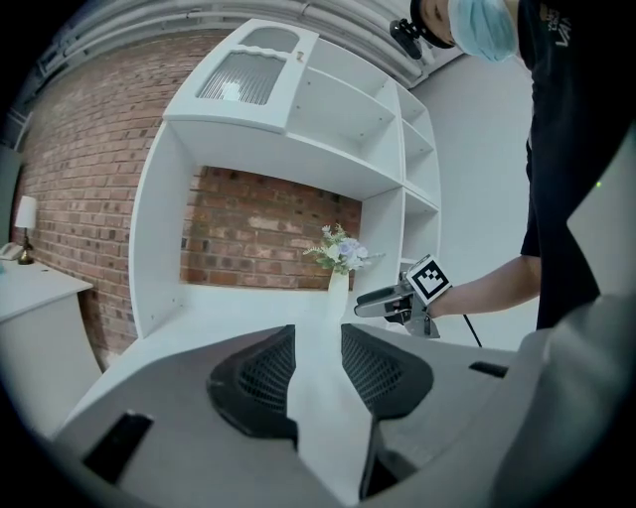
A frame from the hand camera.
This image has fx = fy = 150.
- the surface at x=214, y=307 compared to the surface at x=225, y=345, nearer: The surface at x=225, y=345
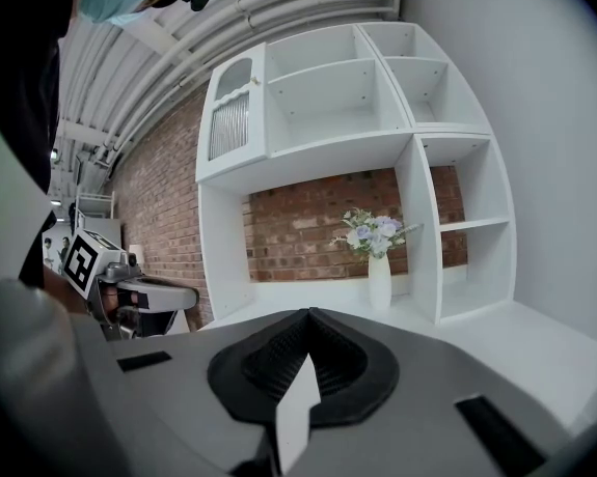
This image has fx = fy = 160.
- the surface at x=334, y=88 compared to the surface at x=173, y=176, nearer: The surface at x=334, y=88
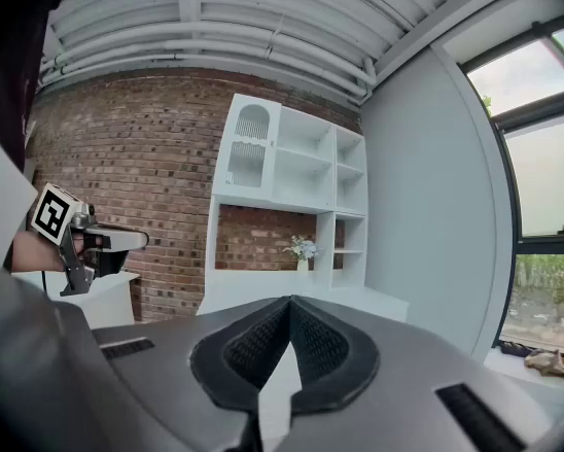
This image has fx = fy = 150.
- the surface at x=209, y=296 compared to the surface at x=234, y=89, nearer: The surface at x=209, y=296
